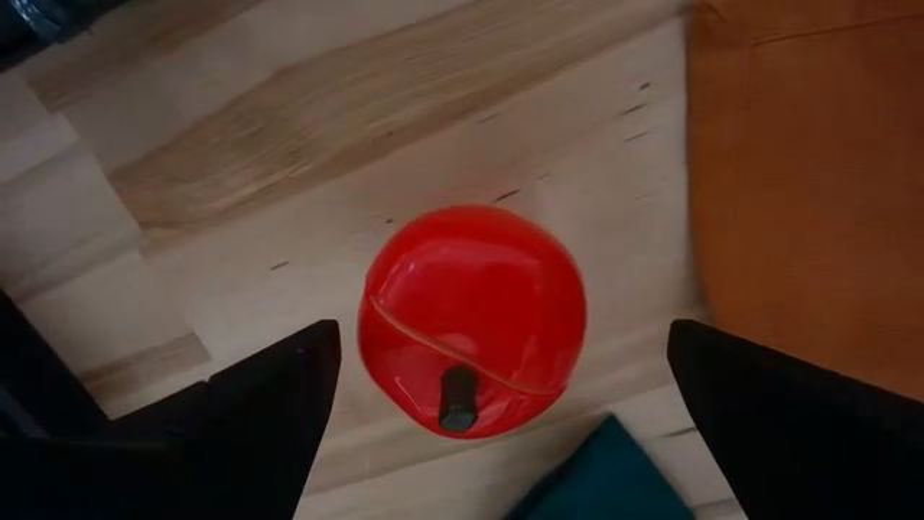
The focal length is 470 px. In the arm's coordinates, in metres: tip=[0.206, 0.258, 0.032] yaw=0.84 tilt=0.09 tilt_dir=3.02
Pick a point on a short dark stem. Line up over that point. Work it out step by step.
Short dark stem: at (458, 397)
Going straight down, the gripper lands at: (508, 346)
Error right in the picture ≈ -0.010 m
Error up in the picture ≈ -0.002 m
Picture right, in the arm's axes = (cos(yaw), sin(yaw)) = (cos(0.84), sin(0.84)) = (0.667, 0.745)
Picture up, in the arm's axes = (-sin(yaw), cos(yaw)) = (-0.745, 0.667)
Move = error right × picture right + error up × picture up = -0.010 × (0.667, 0.745) + (-0.002) × (-0.745, 0.667) = (-0.005, -0.009) m
Goal = tip + move = (0.206, 0.258) + (-0.005, -0.009) = (0.201, 0.249) m
Distance to move = √((-0.005)² + (-0.009)²) = 0.010 m
Lined up before moving (within 0.02 m)? 0.010 < 0.02, so yes
